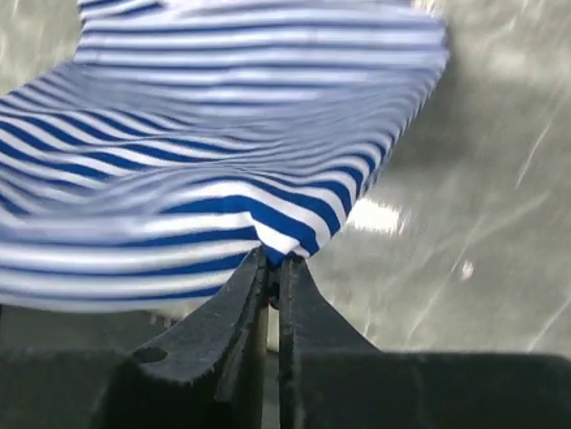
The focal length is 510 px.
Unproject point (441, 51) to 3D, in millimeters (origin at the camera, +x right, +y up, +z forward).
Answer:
(74, 77, 238)

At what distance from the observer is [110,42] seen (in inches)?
11.90

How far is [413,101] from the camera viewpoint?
0.708 ft

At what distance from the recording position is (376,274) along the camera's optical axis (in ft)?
0.91

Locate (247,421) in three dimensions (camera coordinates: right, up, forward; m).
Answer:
(-0.006, -0.033, 0.082)

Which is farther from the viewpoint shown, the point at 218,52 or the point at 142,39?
the point at 142,39

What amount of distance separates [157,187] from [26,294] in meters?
0.06

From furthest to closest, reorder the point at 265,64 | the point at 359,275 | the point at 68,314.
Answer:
the point at 68,314, the point at 359,275, the point at 265,64

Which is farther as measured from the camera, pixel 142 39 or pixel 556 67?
pixel 142 39

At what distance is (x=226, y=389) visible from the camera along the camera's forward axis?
0.06m

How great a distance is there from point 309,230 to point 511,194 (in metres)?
0.14

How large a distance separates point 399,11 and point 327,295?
6.09 inches

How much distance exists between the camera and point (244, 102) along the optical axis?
0.26m

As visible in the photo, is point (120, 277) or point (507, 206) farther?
point (507, 206)

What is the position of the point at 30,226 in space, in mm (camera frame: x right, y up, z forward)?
(-93, -4, 188)

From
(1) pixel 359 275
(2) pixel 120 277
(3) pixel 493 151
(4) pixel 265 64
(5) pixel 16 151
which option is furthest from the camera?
(1) pixel 359 275

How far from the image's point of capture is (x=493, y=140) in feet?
0.79

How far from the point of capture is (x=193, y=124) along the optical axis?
0.835 feet

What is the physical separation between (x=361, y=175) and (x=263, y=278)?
0.221 ft

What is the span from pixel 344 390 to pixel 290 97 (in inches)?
9.21

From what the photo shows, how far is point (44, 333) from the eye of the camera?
39.0 cm

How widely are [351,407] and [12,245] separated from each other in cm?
18.3

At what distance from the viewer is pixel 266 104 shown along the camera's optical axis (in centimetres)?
25.9
